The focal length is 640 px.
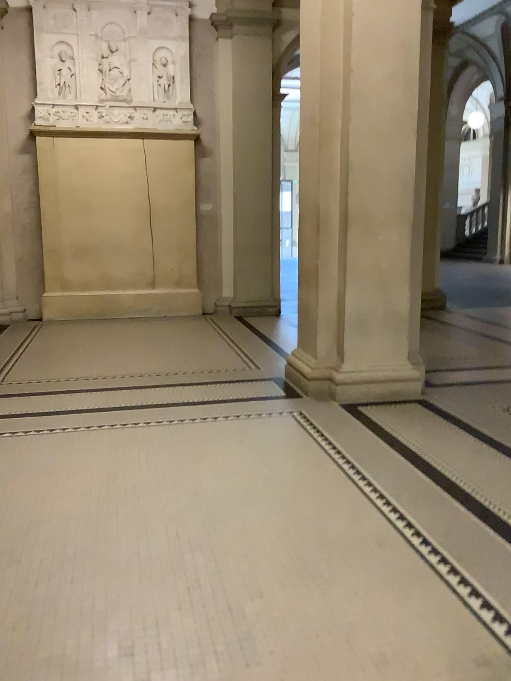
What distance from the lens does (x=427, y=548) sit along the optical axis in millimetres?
2771

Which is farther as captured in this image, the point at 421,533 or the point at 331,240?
the point at 331,240

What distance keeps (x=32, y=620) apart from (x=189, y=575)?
1.97 feet

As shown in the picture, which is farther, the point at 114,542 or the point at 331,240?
the point at 331,240

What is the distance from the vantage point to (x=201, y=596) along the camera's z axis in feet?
8.01

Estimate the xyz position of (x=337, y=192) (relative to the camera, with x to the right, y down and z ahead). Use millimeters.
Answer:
(608, -1099, 4730)

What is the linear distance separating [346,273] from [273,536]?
2.54 m

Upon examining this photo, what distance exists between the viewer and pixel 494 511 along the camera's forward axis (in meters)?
3.10

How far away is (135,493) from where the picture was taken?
3.33 m

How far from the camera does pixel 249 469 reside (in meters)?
3.65

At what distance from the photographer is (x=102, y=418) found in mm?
4566

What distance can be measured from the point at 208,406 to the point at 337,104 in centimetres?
242

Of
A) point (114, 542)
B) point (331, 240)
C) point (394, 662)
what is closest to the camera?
point (394, 662)

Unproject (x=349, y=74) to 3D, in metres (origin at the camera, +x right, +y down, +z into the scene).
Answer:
(0.69, -1.95, 4.65)

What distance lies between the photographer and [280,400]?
16.4ft

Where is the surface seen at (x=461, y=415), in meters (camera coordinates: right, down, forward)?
(1.48, 0.54, 4.62)

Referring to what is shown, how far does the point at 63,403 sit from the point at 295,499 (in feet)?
7.45

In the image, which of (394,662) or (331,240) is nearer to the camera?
(394,662)

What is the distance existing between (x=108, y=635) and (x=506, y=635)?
4.43ft

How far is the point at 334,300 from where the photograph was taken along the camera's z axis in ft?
16.0

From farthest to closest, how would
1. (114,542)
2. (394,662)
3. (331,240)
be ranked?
(331,240) > (114,542) > (394,662)

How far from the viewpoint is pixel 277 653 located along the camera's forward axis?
213cm

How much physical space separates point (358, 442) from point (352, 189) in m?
1.92
